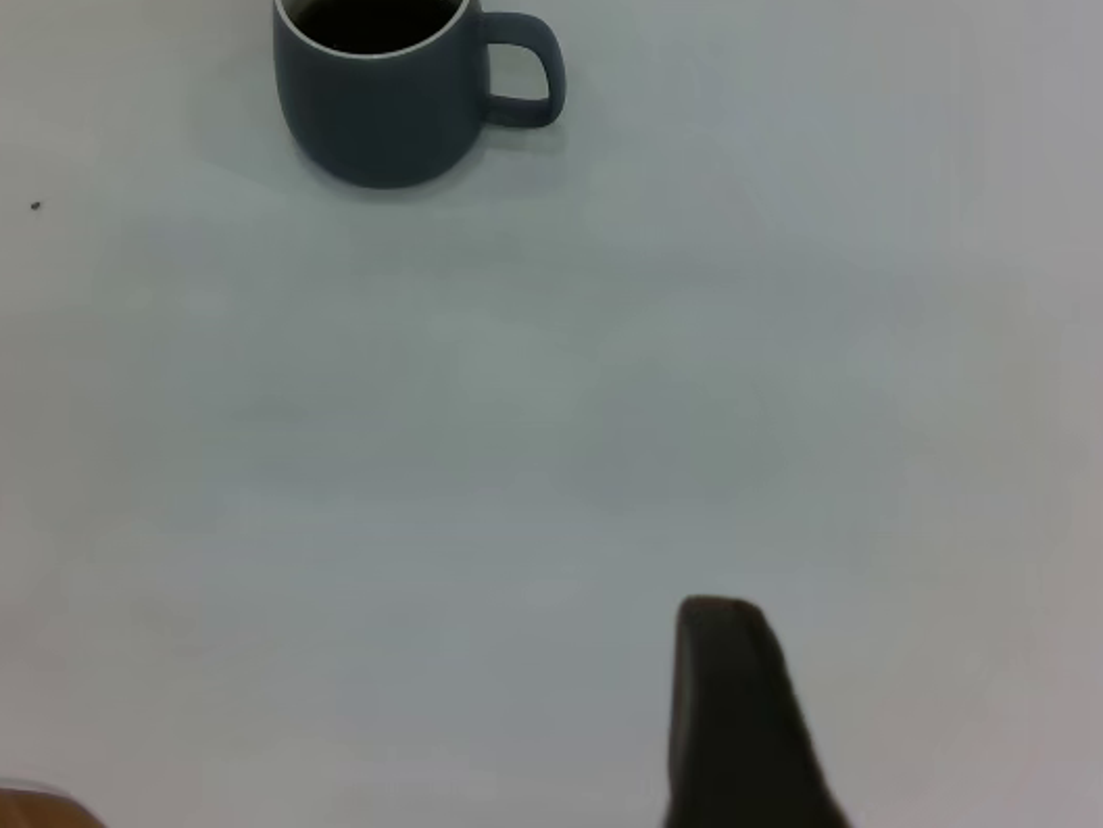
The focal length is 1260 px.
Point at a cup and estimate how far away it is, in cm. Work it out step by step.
Pixel: (388, 117)
Opposite edges: (279, 101), (479, 6)
Size in pixels = √((479 − 279)² + (101 − 6)²) = 221 px
Real size ≈ 9.9 cm
Distance from the camera = focal length × real size ÷ size in pixels = 1260 × 9.9 ÷ 221 = 56.4 cm
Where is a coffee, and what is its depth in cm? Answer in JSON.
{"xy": [365, 15], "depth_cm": 58.6}
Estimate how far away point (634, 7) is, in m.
0.64
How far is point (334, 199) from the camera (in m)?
0.58
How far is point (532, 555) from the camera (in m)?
0.49
